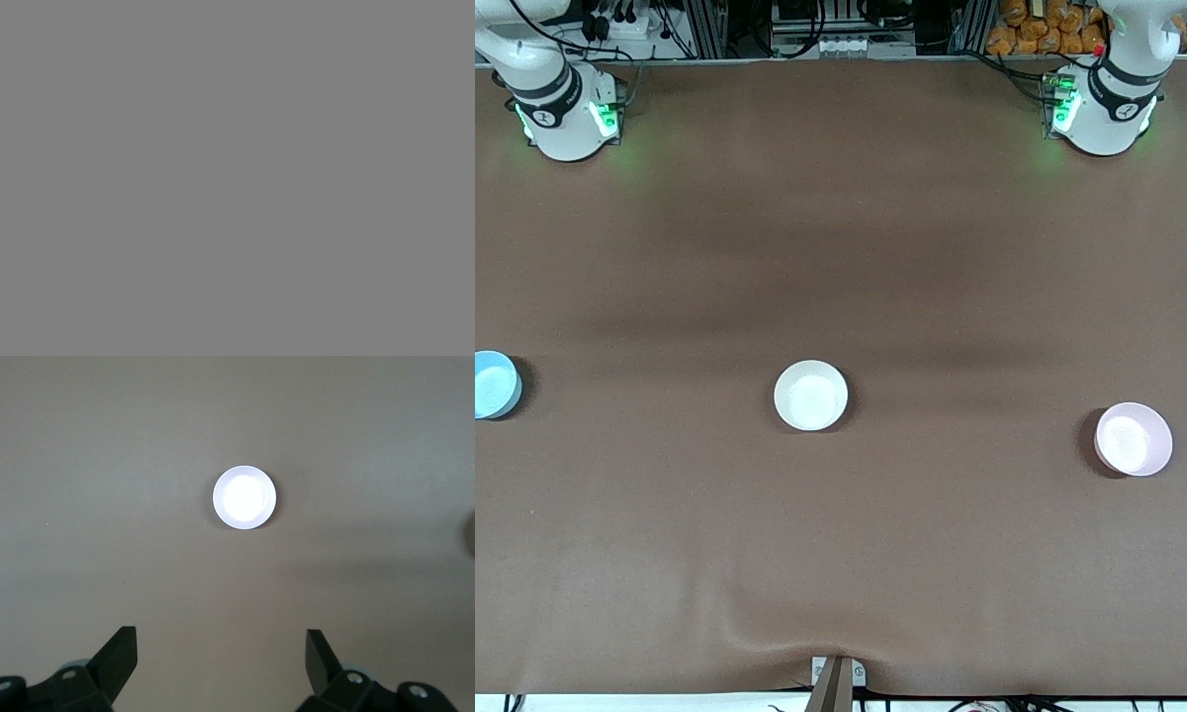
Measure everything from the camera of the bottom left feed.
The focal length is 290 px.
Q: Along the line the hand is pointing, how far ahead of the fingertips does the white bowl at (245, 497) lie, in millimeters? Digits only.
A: 429
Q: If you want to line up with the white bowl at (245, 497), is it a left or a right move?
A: right
